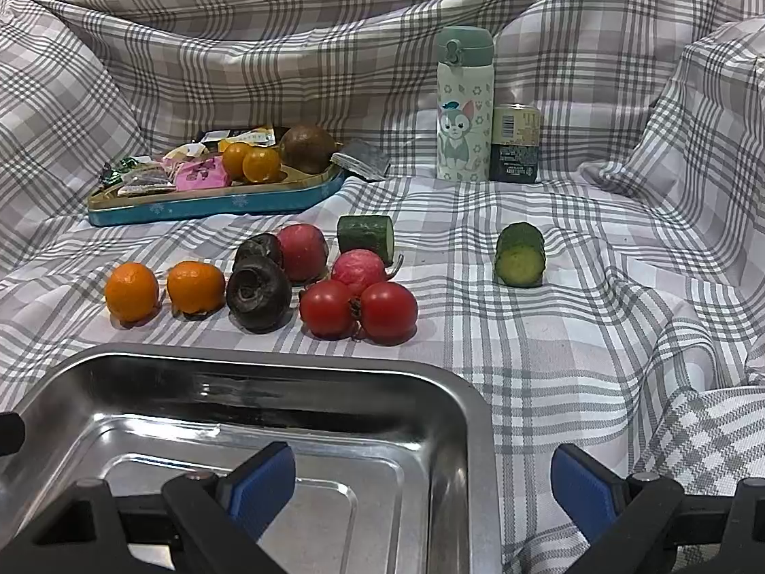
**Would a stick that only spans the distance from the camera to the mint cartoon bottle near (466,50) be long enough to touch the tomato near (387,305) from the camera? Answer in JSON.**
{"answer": "yes"}

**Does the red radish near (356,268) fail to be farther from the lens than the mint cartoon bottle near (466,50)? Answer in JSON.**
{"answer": "yes"}

